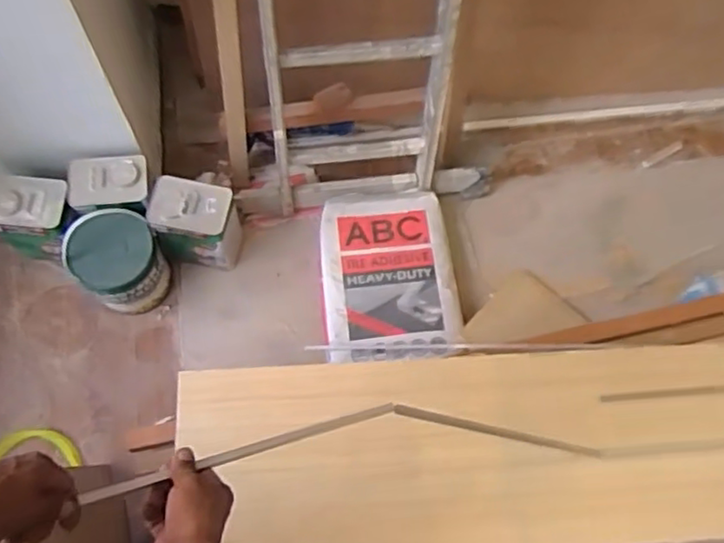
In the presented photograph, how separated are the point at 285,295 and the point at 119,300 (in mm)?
356

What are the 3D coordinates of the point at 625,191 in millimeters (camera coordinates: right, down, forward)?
(654, -199, 1640)

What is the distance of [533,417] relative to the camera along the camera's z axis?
121.4 centimetres

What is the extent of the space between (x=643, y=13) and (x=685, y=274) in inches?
24.41

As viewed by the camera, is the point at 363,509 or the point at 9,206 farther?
the point at 9,206

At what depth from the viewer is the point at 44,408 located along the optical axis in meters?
1.383

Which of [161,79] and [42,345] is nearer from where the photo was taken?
[42,345]

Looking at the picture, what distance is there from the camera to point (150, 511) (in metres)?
0.685

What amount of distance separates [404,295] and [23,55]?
2.808 ft

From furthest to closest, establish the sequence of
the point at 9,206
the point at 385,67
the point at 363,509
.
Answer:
the point at 385,67 → the point at 9,206 → the point at 363,509

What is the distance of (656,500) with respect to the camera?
44.67 inches

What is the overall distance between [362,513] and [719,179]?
1231 millimetres

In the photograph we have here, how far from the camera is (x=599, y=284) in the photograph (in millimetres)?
1539

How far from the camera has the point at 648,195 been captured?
1.634 meters

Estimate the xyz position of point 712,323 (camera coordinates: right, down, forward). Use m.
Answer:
(0.698, 0.103, 1.317)

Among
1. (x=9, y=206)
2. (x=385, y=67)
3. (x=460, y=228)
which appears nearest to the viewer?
(x=9, y=206)

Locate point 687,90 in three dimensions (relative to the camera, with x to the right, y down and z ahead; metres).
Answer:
(0.855, -0.475, 1.733)

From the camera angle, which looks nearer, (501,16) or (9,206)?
(9,206)

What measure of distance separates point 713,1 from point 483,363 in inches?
40.87

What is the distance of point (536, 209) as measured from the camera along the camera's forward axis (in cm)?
163.1

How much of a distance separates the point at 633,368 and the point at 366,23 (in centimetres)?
91.9

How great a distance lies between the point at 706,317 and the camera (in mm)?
1324

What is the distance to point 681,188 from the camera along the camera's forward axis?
1639 mm
